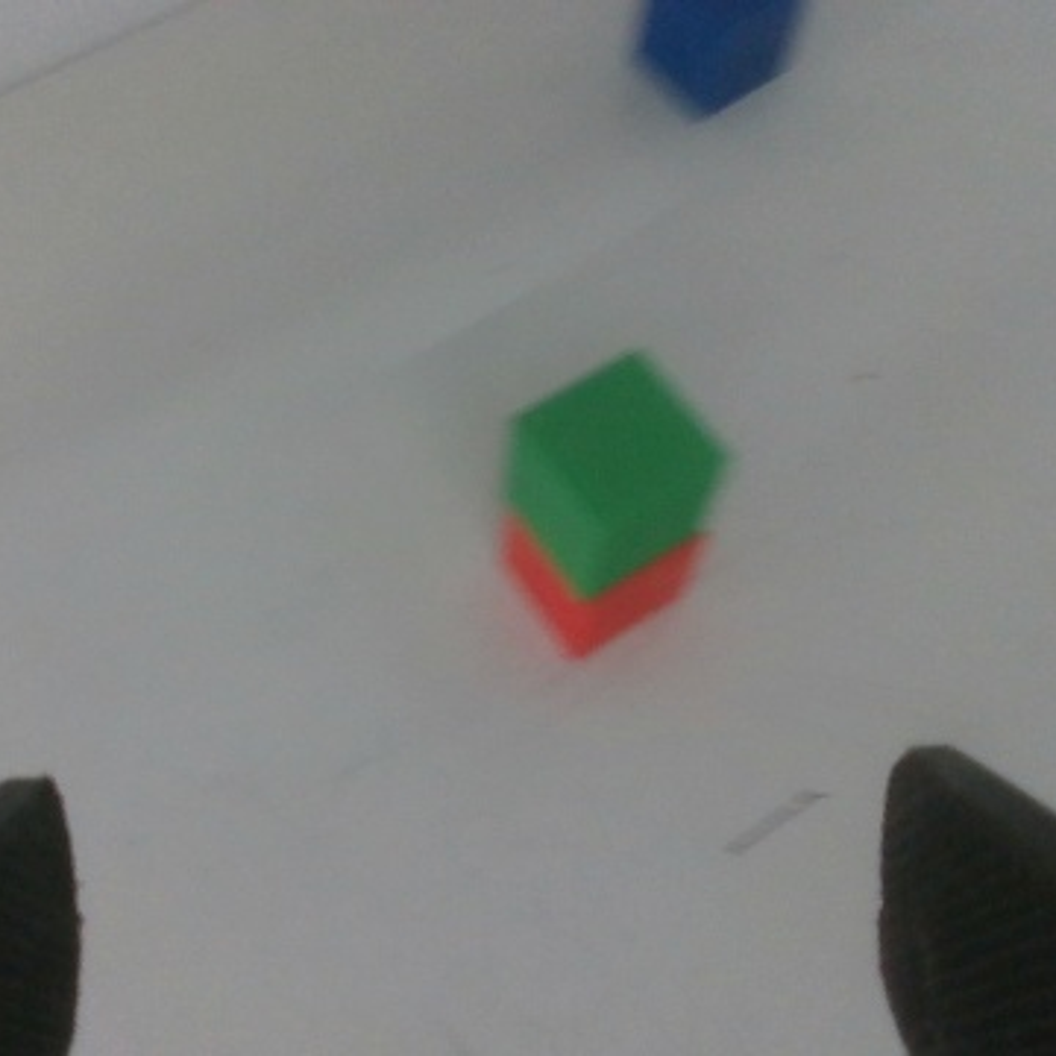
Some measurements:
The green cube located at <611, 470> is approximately 6.7 centimeters in width.
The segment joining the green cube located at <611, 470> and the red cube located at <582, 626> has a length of 7.5 centimeters.
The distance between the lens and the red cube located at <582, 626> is 45.8 centimeters.
